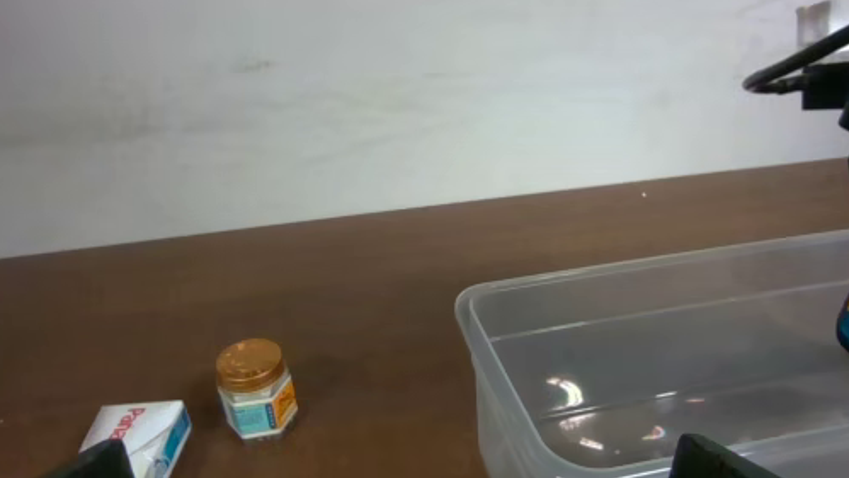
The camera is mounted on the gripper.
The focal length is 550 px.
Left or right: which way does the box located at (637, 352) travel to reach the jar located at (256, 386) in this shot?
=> Left
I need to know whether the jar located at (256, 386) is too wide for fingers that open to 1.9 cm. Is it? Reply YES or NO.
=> YES
